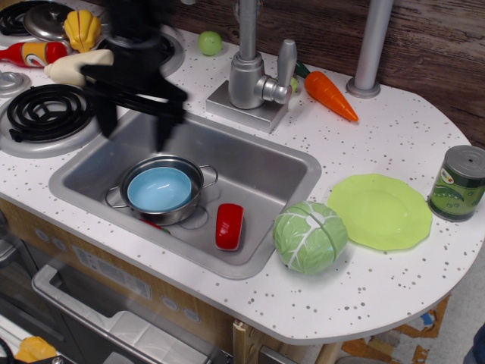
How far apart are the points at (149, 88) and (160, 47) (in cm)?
3.8
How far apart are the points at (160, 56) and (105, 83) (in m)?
0.057
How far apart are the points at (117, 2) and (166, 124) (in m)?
0.111
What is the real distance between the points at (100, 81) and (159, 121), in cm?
6.2
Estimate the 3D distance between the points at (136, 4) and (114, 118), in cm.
13.8
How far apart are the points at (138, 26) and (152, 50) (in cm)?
3.4
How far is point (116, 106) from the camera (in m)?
0.452
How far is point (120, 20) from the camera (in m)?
0.360
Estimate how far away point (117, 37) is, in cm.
37.2
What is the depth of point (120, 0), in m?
0.349
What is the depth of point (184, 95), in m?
0.406
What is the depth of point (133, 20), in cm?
35.7
